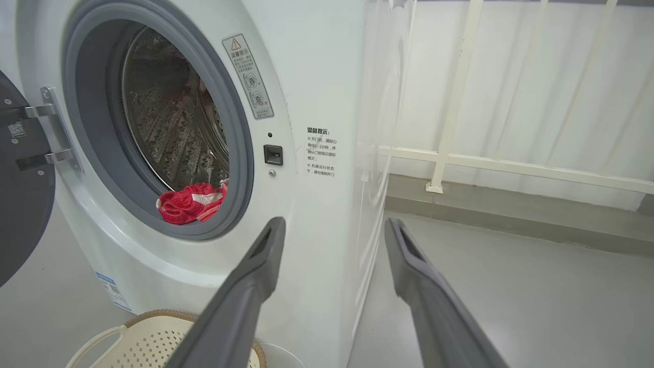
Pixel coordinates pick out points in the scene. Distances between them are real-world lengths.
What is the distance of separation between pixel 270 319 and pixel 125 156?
376mm

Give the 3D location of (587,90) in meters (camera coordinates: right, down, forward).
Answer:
(0.903, -0.318, 0.808)

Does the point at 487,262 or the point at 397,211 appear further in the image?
the point at 397,211

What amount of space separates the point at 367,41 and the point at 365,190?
15.8cm

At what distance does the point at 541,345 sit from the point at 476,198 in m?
0.63

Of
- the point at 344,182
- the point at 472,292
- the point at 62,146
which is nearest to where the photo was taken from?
the point at 344,182

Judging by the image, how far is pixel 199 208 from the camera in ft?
1.41

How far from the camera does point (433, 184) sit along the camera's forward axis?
3.510 ft

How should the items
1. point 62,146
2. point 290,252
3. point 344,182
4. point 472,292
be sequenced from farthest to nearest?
point 472,292, point 62,146, point 290,252, point 344,182

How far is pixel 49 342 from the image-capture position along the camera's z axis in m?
0.52

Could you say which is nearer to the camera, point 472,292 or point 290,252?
point 290,252

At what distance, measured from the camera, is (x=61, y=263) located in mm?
754

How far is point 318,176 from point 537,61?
3.358ft

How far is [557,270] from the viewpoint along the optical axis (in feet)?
2.44

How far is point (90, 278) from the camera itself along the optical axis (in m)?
0.70

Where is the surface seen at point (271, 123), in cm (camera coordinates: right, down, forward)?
(-5.6, -6.2, 26.0)

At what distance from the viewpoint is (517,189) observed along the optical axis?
1088 millimetres

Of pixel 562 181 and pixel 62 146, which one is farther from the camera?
pixel 562 181

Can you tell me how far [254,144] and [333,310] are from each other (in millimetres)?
227

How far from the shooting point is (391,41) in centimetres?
28.9

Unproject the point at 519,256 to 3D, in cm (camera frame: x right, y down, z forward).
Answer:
(64.5, 24.3, 80.8)

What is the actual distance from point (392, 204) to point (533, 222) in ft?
1.73

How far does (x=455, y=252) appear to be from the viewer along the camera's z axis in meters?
0.83
